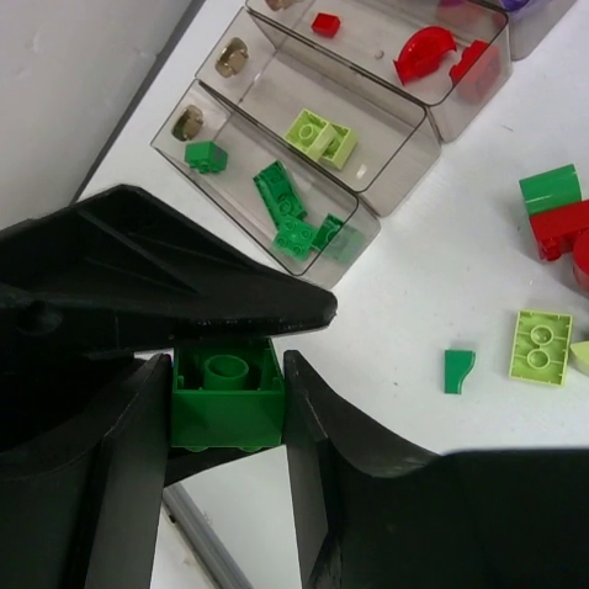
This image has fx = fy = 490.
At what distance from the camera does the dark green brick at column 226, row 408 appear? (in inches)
5.0 inches

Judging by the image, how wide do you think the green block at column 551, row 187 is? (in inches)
0.9 inches

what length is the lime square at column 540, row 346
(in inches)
1.9 inches

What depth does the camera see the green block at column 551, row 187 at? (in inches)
12.2 inches

